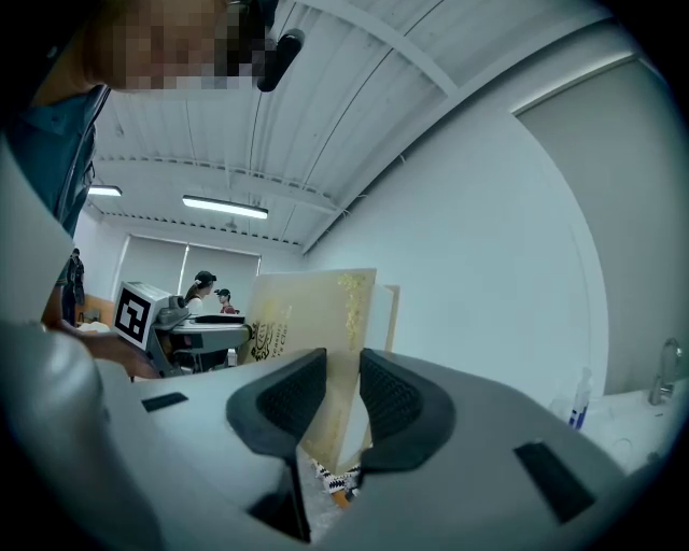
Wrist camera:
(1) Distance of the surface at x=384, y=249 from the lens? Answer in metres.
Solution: ~1.504 metres
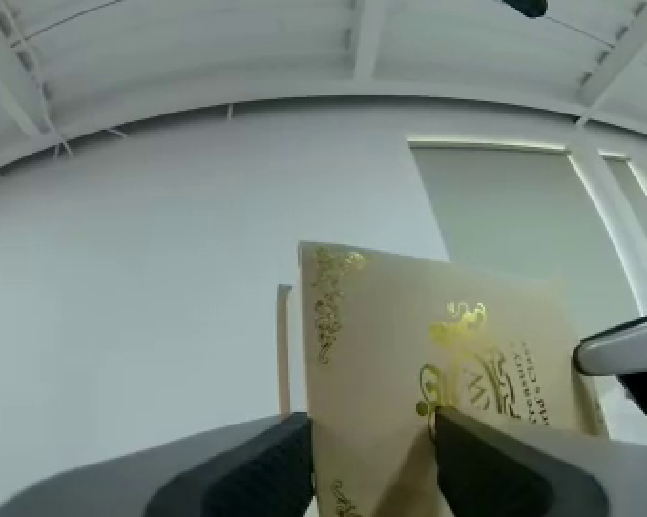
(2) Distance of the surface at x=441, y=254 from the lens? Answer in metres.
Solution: ~1.230 metres
